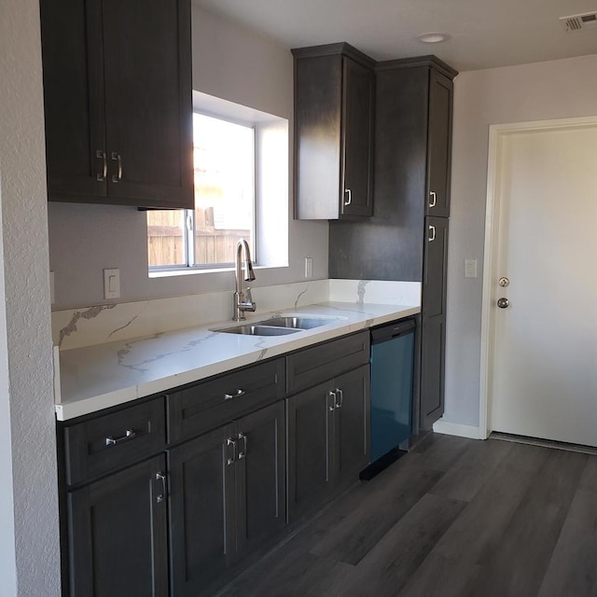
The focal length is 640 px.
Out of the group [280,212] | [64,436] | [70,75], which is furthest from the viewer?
[280,212]

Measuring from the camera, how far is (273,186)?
12.1ft

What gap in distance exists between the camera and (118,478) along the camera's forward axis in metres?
1.81

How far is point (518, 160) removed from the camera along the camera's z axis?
399cm

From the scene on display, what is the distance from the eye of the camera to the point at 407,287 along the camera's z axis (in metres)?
3.90

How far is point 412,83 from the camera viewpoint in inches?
147

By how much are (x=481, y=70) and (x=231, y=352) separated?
2.62 m

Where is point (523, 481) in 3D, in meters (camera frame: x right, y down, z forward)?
(1.20, 0.97, 3.43)

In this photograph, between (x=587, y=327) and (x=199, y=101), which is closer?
(x=199, y=101)

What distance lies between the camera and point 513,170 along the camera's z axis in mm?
4004

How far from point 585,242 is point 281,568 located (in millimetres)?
2600

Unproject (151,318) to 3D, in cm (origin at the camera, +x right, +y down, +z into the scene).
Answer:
(-63, 9, 277)

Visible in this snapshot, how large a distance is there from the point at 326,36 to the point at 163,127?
54.6 inches

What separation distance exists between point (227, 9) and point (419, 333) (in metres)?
2.07

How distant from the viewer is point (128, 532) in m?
1.86

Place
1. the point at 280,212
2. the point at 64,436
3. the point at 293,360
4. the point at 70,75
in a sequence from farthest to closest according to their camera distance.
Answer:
1. the point at 280,212
2. the point at 293,360
3. the point at 70,75
4. the point at 64,436

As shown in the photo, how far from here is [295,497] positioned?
2.73 meters

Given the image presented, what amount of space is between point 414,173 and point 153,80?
1.93 m

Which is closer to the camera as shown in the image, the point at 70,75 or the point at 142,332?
the point at 70,75

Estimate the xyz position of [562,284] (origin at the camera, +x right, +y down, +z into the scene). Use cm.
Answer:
(160, -8, 390)

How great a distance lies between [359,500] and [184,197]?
67.7 inches

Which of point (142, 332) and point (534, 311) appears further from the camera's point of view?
point (534, 311)

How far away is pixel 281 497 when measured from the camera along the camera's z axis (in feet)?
8.61
